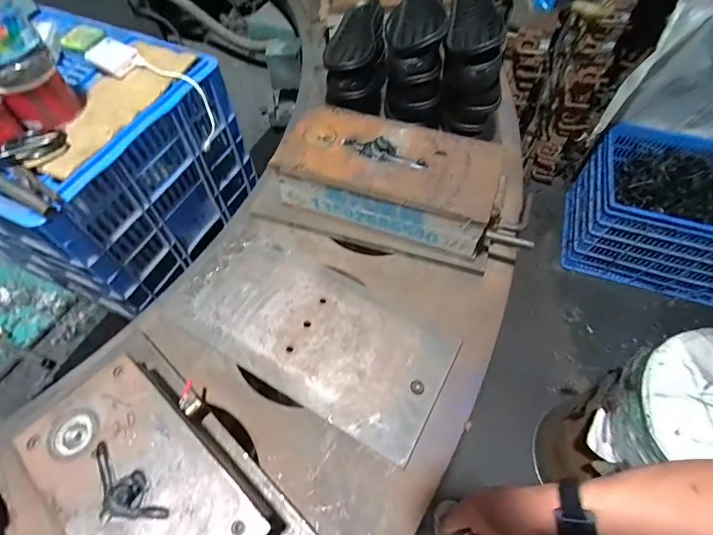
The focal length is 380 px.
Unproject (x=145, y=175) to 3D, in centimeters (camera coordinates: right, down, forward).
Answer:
(-37.3, -16.2, 67.2)

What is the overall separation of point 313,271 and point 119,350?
1.087 ft

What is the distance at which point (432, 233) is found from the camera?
66.8 cm

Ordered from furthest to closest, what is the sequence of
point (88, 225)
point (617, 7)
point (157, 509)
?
point (617, 7), point (88, 225), point (157, 509)

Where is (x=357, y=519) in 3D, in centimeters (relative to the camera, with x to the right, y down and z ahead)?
(0.2, 33.4, 50.3)

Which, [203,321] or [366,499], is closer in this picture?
[366,499]

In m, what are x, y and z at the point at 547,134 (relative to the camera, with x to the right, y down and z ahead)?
(0.704, -0.491, 1.406)

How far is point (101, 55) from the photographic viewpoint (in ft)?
2.279

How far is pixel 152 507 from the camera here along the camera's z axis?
1.331 ft

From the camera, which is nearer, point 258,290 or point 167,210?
point 258,290

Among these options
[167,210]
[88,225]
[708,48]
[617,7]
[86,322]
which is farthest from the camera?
[617,7]

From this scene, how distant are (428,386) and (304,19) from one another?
1087mm

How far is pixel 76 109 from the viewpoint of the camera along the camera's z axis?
643mm

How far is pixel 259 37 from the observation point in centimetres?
137.4

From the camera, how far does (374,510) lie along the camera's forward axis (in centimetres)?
50.9

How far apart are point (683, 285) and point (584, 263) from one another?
0.891 ft

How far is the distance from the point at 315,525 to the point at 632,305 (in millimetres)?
1235

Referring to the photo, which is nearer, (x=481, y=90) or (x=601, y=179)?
(x=481, y=90)

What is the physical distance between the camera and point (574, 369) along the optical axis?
1.251m

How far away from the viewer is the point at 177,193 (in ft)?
2.504

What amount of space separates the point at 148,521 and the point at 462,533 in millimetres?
346

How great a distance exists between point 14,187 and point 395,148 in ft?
1.840

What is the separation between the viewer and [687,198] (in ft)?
3.574
